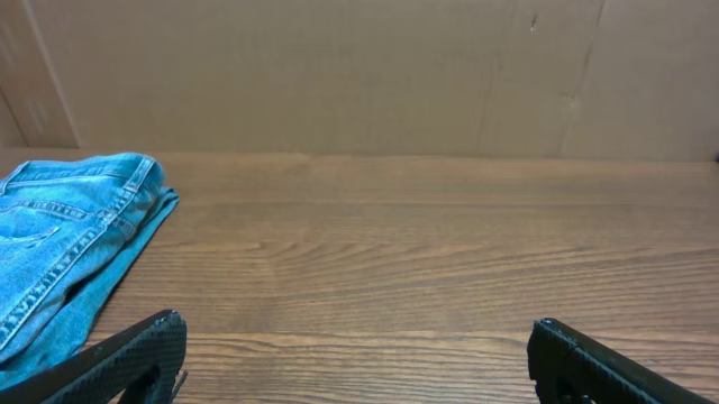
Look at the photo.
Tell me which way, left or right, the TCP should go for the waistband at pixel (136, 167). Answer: Left, that's it.
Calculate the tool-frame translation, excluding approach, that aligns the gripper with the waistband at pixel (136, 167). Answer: It's 23.9 cm to the left and 6.5 cm down in the gripper's frame.
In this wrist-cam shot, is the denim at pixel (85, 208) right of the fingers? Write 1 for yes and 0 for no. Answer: 0
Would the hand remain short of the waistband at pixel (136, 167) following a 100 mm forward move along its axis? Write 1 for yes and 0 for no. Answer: 1
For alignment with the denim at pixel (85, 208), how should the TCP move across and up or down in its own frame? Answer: The alignment correction needed for the denim at pixel (85, 208) in gripper coordinates is 26.9 cm to the left and 8.9 cm down.
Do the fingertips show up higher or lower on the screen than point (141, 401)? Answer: The fingertips are higher in the image.
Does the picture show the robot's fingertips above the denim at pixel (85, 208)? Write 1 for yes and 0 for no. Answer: 0.
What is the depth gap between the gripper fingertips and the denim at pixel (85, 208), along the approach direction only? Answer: 24.4 cm along the approach axis.
